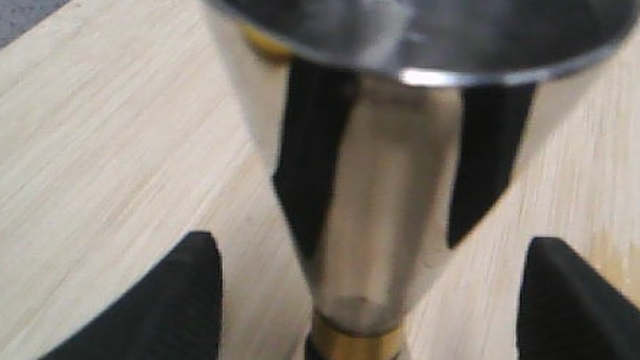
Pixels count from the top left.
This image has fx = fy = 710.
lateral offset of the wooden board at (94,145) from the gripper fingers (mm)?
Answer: 81 left
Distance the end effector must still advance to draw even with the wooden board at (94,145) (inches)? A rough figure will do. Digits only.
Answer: 4
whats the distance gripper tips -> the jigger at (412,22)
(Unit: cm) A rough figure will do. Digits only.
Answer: 5
